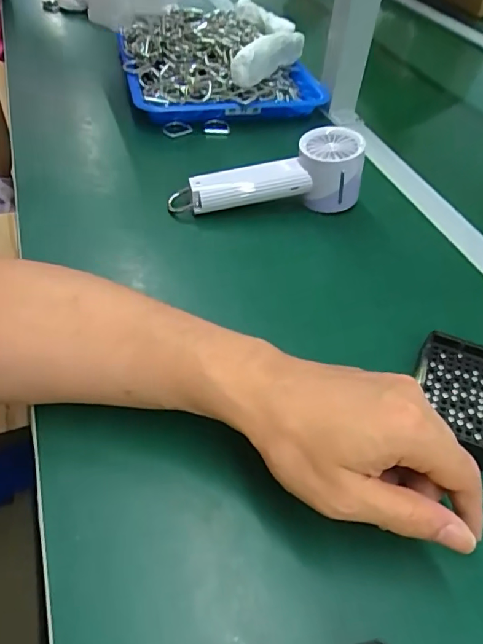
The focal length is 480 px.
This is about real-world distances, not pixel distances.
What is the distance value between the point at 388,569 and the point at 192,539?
109 millimetres

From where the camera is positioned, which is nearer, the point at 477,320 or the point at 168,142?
the point at 477,320

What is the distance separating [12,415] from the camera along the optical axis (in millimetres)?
447

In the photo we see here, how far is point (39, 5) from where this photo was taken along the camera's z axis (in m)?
0.90

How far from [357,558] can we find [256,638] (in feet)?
0.22

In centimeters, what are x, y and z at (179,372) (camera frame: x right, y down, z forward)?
(-3.4, 2.7, 26.5)

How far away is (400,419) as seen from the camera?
232 mm

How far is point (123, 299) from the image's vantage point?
11.86 inches

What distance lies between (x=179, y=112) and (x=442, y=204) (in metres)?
0.32

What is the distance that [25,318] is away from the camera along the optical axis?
286mm

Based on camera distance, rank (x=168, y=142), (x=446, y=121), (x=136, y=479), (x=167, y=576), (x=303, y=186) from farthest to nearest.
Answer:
(x=446, y=121) > (x=168, y=142) > (x=303, y=186) > (x=136, y=479) > (x=167, y=576)

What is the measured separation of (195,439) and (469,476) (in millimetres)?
154

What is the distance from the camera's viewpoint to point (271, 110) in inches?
23.89

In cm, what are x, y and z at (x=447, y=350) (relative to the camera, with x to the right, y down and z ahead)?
(15.4, 2.1, 36.1)

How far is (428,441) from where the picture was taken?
0.23 meters

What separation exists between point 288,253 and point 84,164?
0.816ft

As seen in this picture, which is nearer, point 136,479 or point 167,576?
point 167,576

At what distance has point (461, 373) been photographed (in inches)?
13.72

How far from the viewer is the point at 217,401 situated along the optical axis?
26.0cm

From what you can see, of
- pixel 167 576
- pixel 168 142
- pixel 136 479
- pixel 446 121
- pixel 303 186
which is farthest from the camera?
pixel 446 121

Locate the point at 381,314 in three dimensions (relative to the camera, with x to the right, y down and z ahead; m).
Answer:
(0.153, -0.008, 0.528)

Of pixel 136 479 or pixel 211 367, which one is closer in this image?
pixel 211 367

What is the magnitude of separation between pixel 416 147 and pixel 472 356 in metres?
1.08
